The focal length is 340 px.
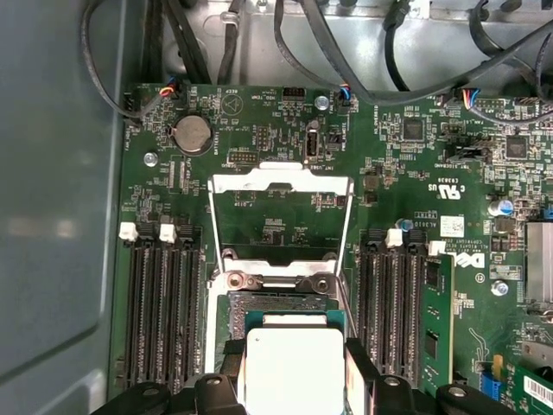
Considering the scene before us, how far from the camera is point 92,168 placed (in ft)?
0.544

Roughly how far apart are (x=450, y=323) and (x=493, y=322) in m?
0.052

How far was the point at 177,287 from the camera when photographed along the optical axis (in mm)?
185

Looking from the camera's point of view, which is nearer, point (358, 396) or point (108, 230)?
point (358, 396)

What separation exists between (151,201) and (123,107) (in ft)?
0.175

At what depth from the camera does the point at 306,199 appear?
0.189 m

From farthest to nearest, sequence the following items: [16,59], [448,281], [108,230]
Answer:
[108,230] > [448,281] > [16,59]

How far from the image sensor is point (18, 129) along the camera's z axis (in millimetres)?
119

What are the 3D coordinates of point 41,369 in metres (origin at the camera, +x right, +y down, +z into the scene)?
(-0.093, 0.063, 0.135)

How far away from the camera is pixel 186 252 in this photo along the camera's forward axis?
18.4 cm

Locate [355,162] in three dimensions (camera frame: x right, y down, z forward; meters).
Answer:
(0.045, -0.027, 0.190)

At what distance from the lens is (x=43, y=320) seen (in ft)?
0.445

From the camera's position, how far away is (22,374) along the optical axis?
0.125 metres

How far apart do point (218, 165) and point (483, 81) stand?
0.167m

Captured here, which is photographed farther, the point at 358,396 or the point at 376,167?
the point at 376,167

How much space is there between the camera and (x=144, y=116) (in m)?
0.193

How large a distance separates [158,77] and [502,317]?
24.2 centimetres

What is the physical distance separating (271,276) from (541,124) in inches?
6.80

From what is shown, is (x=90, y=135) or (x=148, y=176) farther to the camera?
(x=148, y=176)

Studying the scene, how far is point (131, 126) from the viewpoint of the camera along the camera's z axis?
0.192 m

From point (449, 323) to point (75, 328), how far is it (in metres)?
0.171

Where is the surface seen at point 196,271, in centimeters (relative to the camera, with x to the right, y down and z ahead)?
(-4.2, 3.3, 18.5)

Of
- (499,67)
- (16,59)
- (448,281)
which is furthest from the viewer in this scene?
(499,67)
